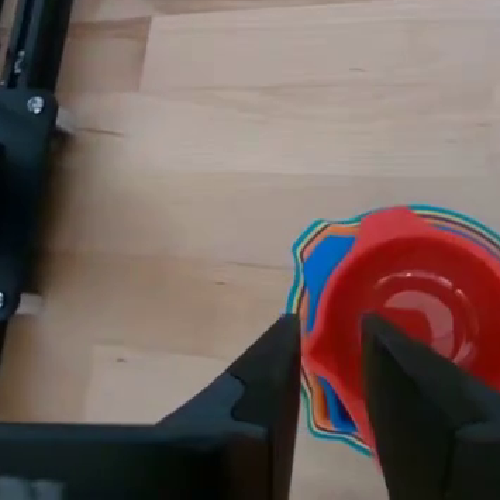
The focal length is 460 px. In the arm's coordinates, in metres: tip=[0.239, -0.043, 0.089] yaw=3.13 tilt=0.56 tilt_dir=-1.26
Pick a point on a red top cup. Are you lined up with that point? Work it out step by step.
Red top cup: at (430, 316)
Where the gripper would land: (337, 331)
Gap right in the picture ≈ 0.027 m
Gap up in the picture ≈ 0.004 m
Picture right, in the arm's axes = (cos(yaw), sin(yaw)) = (cos(3.13), sin(3.13)) = (-1.000, 0.012)
Picture up, in the arm's axes = (-sin(yaw), cos(yaw)) = (-0.012, -1.000)
Move = gap right · picture right + gap up · picture up = 0.027 · (-1.000, 0.012) + 0.004 · (-0.012, -1.000) = (-0.027, -0.004) m
Target = tip + move = (0.239, -0.043) + (-0.027, -0.004) = (0.212, -0.047) m
Length of the move = √((-0.027)² + (-0.004)²) = 0.027 m
Lined up (within 0.02 m)? 0.027 ≥ 0.02, so no
